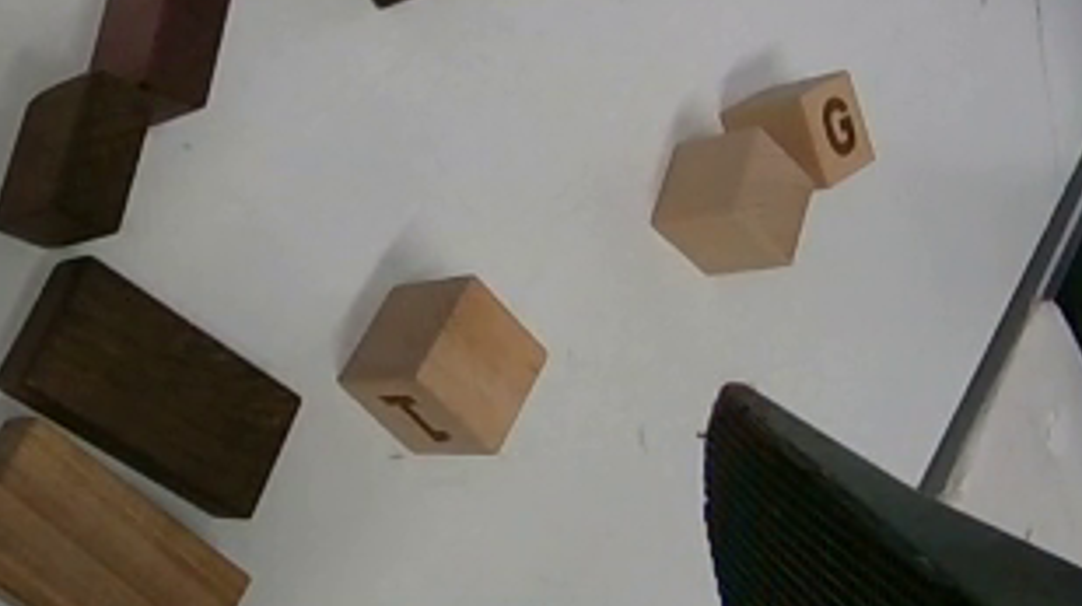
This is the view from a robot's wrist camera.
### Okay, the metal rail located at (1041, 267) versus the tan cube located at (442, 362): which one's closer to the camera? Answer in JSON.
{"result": "tan cube"}

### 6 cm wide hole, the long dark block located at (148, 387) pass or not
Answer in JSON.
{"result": true}

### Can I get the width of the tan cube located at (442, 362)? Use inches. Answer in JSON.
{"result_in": 1.7}

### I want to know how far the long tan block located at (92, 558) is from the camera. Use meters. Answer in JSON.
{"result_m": 0.262}

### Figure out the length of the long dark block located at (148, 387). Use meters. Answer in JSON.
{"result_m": 0.060}

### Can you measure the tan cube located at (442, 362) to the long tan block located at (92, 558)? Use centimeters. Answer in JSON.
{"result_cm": 8.7}

